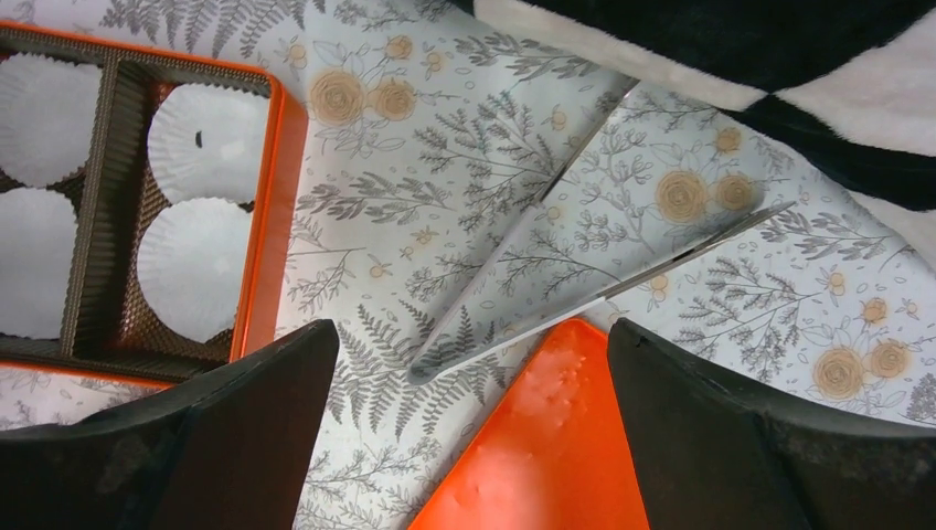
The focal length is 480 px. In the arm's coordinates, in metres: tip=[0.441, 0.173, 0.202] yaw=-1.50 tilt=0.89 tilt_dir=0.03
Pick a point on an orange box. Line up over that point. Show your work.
Orange box: at (115, 345)
Spot straight below the gripper: (460, 300)
Error right in the picture ~ -0.235 m
Error up in the picture ~ -0.027 m
Picture right, in the arm's axes = (cos(yaw), sin(yaw)) = (cos(-1.50), sin(-1.50)) = (0.071, -0.997)
Picture up, in the arm's axes = (-sin(yaw), cos(yaw)) = (0.997, 0.071)
Move = error right * picture right + error up * picture up = -0.235 * (0.071, -0.997) + (-0.027) * (0.997, 0.071) = (-0.044, 0.232) m
Target = tip + move = (0.441, 0.173) + (-0.044, 0.232) = (0.397, 0.405) m
Length of the move = sqrt((-0.044)**2 + 0.232**2) = 0.236 m
Lined up already (within 0.02 m)? 0.236 >= 0.02, so no
